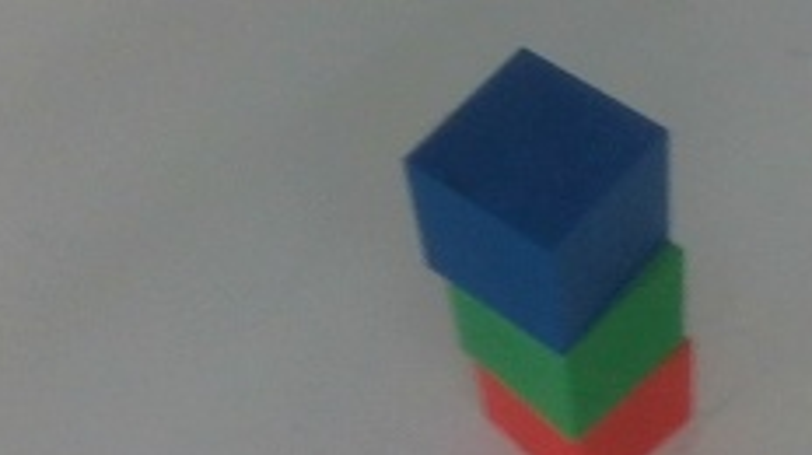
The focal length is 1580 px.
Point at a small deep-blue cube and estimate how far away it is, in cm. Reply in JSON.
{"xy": [540, 166], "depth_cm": 41.9}
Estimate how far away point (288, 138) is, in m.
0.638
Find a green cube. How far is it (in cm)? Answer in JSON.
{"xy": [572, 386], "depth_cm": 45.6}
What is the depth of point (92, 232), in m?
0.616
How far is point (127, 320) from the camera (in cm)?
58.8
